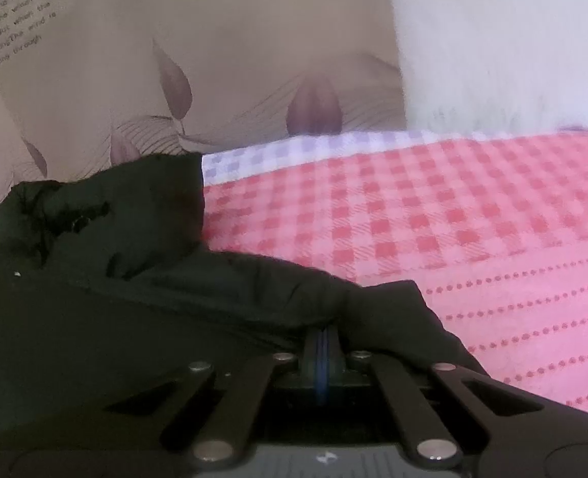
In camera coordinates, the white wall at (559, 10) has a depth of 25.3 centimeters.
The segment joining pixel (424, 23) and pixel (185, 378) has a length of 34.3 centimeters.
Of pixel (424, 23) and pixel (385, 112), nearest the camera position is pixel (424, 23).
